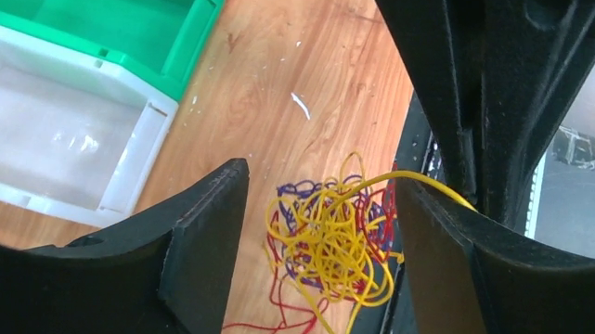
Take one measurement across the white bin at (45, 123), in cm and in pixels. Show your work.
Real size ≈ 12.1 cm
Opposite edges: (5, 201), (57, 46)
Size in pixels = √((57 − 5)² + (201 − 46)²) = 163 px
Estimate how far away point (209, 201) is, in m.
0.104
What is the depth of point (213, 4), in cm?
39.5
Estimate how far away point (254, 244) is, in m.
0.369
